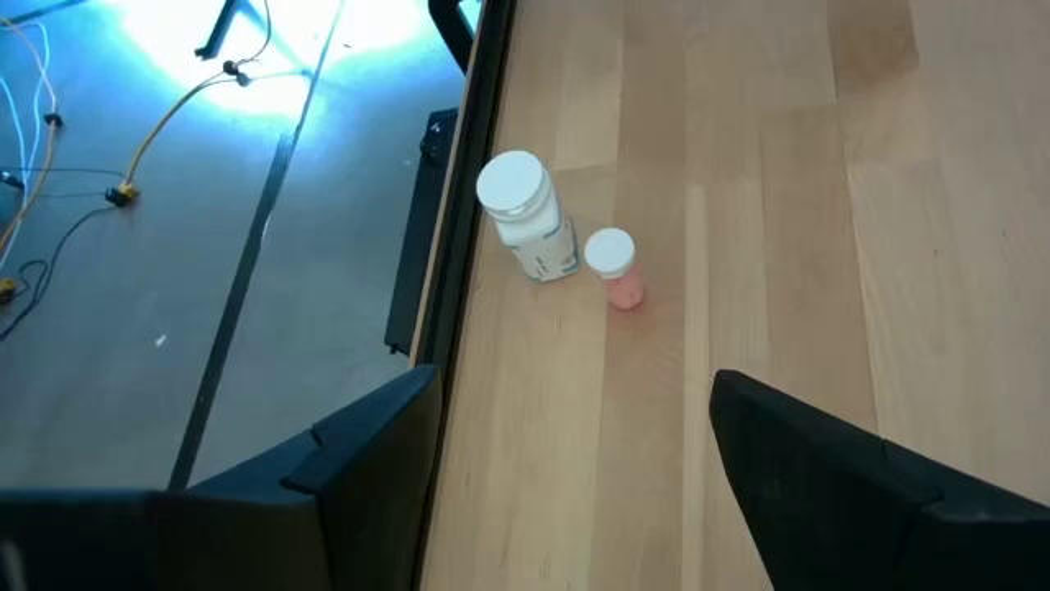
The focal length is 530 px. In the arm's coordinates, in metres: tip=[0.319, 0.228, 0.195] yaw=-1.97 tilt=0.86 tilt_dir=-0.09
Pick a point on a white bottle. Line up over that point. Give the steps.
White bottle: pixel (515, 187)
Spot straight below the gripper: (680, 497)
Error right in the image ≈ -0.060 m
Error up in the image ≈ 0.153 m
Image right, in the arm's axes = (cos(yaw), sin(yaw)) = (cos(-1.97), sin(-1.97)) = (-0.389, -0.921)
Image up, in the arm's axes = (-sin(yaw), cos(yaw)) = (0.921, -0.389)
Move = error right × image right + error up × image up = -0.060 × (-0.389, -0.921) + 0.153 × (0.921, -0.389) = (0.164, -0.004) m
Goal = tip + move = (0.319, 0.228) + (0.164, -0.004) = (0.483, 0.224) m
Distance to move = √(0.164² + (-0.004)²) = 0.164 m
Lined up already (within 0.02 m)? 0.164 ≥ 0.02, so no
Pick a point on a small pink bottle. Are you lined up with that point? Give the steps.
Small pink bottle: pixel (611, 245)
Spot straight below the gripper: (680, 497)
Error right in the image ≈ -0.015 m
Error up in the image ≈ 0.121 m
Image right, in the arm's axes = (cos(yaw), sin(yaw)) = (cos(-1.97), sin(-1.97)) = (-0.389, -0.921)
Image up, in the arm's axes = (-sin(yaw), cos(yaw)) = (0.921, -0.389)
Move = error right × image right + error up × image up = -0.015 × (-0.389, -0.921) + 0.121 × (0.921, -0.389) = (0.117, -0.033) m
Goal = tip + move = (0.319, 0.228) + (0.117, -0.033) = (0.436, 0.195) m
Distance to move = √(0.117² + (-0.033)²) = 0.122 m
Lined up (within 0.02 m)? 0.122 ≥ 0.02, so no
